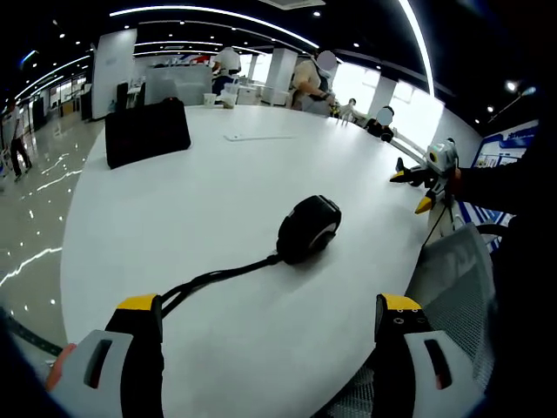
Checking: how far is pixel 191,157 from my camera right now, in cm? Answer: 41.0 cm.
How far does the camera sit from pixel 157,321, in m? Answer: 0.074 m.
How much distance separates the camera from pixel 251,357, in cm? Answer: 14.5 cm.
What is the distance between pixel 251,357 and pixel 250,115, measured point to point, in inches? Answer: 38.9 in.
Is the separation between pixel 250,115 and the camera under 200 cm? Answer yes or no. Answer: Yes.
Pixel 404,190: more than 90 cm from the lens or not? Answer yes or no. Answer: No.
